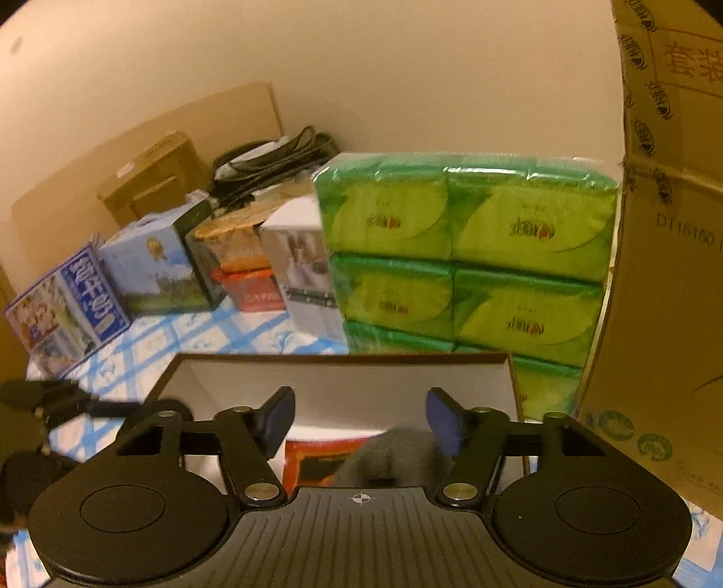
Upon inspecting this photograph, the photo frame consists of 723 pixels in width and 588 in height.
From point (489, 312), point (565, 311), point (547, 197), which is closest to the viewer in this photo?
point (547, 197)

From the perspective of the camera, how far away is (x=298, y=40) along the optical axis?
3.268ft

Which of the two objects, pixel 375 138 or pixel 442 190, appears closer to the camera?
pixel 442 190

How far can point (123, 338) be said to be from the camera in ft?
2.09

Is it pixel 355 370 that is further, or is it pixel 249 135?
pixel 249 135

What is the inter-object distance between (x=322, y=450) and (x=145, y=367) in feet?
1.35

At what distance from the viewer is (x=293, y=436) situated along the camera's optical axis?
0.36m

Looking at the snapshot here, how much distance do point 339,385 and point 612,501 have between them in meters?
0.27

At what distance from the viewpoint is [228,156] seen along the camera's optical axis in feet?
4.27

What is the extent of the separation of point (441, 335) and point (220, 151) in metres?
1.44

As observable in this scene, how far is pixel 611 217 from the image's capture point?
18.2cm

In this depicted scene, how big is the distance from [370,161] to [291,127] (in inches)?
53.71

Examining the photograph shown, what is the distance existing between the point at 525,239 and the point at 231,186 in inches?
44.36

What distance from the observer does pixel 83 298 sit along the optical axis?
57.5cm

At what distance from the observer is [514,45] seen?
0.51m

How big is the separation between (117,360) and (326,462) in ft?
1.76

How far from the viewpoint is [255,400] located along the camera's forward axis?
356mm

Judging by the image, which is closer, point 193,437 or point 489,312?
point 193,437

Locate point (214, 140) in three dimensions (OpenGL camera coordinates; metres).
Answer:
(-0.659, 0.779, -1.284)

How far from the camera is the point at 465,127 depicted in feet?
2.52

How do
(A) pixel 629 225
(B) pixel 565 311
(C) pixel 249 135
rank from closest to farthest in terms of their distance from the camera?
1. (A) pixel 629 225
2. (B) pixel 565 311
3. (C) pixel 249 135

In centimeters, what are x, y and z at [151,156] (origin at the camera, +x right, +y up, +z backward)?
(-80.8, 60.5, -102.2)

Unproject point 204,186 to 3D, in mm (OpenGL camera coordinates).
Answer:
(-615, 500, -1168)
